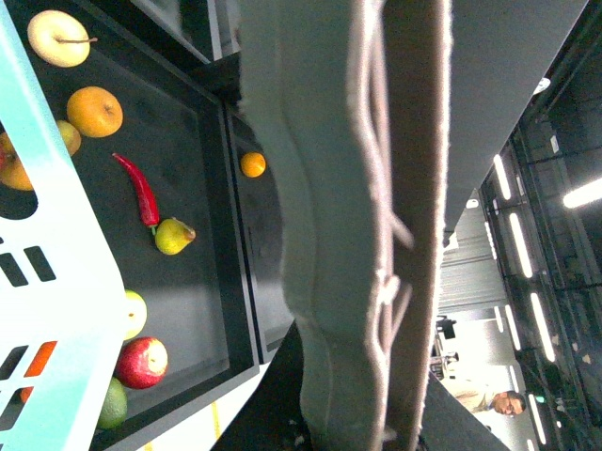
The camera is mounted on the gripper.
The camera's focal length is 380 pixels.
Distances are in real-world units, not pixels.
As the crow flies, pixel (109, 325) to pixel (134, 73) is 27.2 in.
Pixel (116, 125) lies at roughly 24.5 in from the camera.
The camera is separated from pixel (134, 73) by 30.4 in.
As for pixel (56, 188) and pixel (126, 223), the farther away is pixel (126, 223).
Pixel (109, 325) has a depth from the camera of 9.4 in.
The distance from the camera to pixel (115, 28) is 26.1 in.
